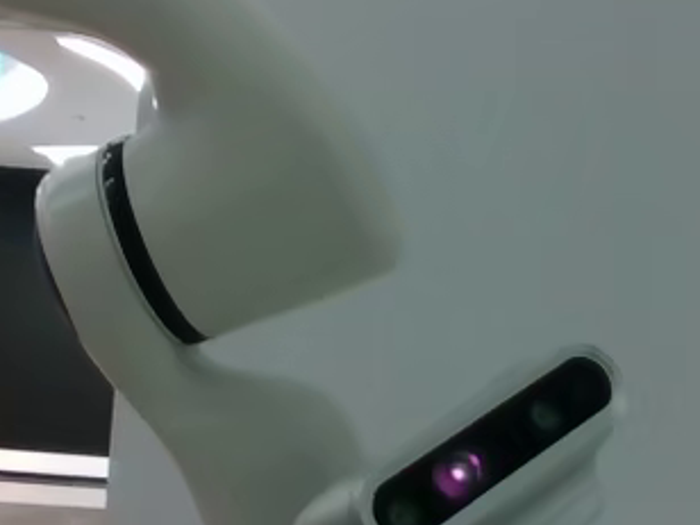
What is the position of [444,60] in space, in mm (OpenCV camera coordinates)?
(50, -108, 740)

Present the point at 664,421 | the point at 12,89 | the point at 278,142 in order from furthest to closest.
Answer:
the point at 12,89
the point at 664,421
the point at 278,142

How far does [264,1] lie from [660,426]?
30.9 centimetres

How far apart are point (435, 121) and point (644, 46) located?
0.117m

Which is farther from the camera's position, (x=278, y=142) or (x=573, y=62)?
(x=573, y=62)

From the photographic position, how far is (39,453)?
3.832 m

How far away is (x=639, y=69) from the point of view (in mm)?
724

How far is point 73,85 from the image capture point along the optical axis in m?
3.882

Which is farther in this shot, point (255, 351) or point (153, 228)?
point (255, 351)

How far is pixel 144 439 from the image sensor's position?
748mm

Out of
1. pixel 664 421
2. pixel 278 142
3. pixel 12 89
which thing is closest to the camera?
pixel 278 142

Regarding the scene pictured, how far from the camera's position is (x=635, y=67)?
725 millimetres

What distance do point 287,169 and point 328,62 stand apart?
38.3 cm

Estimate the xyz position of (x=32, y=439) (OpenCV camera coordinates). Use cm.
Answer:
(-85.6, 48.5, 383.5)

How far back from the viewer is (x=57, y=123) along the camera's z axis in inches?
153.25

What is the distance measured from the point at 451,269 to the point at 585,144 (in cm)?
9.7

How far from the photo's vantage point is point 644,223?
2.349ft

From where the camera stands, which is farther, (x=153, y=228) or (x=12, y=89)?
(x=12, y=89)

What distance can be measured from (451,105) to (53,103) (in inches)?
129.41

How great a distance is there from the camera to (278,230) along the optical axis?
0.378 metres

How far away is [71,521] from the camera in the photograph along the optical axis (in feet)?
12.000

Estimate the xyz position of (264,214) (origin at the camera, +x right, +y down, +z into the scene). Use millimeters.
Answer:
(-23, -13, 377)

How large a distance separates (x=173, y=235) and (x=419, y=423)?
370 mm
